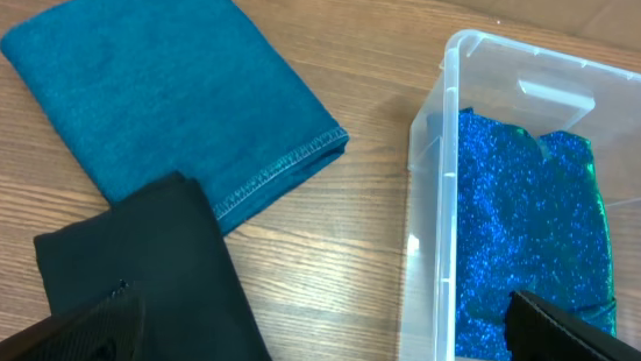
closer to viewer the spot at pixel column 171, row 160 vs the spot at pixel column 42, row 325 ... the spot at pixel column 42, row 325
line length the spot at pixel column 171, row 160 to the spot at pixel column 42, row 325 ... 29 cm
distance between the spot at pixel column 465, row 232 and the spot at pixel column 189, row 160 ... 28 cm
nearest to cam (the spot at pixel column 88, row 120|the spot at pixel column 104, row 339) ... the spot at pixel column 104, row 339
